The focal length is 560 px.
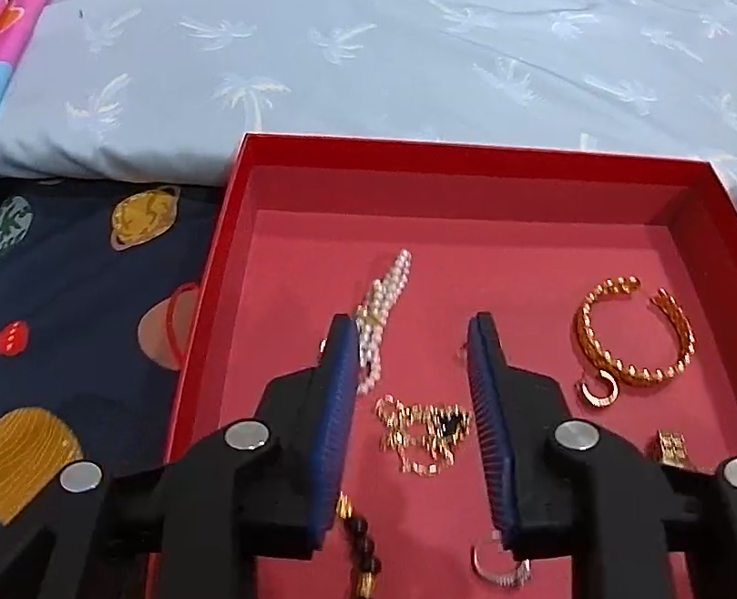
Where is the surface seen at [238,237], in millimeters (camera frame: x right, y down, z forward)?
(-57, -26, 238)

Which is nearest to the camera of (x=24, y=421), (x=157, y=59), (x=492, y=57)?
(x=24, y=421)

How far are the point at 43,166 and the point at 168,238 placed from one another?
86 millimetres

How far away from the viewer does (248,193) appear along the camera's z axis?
253 millimetres

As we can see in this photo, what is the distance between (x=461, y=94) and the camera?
0.970 ft

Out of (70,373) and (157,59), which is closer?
(70,373)

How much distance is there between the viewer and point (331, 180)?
260 mm

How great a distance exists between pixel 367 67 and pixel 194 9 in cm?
13.3

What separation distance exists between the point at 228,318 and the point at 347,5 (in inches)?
9.43

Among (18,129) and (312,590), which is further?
(18,129)

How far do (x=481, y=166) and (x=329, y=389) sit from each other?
183 mm

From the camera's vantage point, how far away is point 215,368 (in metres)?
0.21

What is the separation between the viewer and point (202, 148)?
26.2 cm

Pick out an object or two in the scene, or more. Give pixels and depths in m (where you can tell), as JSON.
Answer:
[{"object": "red tray", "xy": [466, 161], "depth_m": 0.251}, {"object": "light blue pillow", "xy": [457, 2], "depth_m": 0.358}, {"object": "pink-white pearl strand", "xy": [382, 298]}, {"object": "gold twisted bangle", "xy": [639, 335]}, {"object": "gold chain", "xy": [425, 435]}, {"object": "silver ring", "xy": [498, 567]}]

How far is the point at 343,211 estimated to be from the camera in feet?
0.90

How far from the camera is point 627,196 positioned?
0.27 metres

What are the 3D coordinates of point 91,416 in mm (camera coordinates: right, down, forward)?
(-115, 54, 213)

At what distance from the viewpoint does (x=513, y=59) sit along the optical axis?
1.046ft
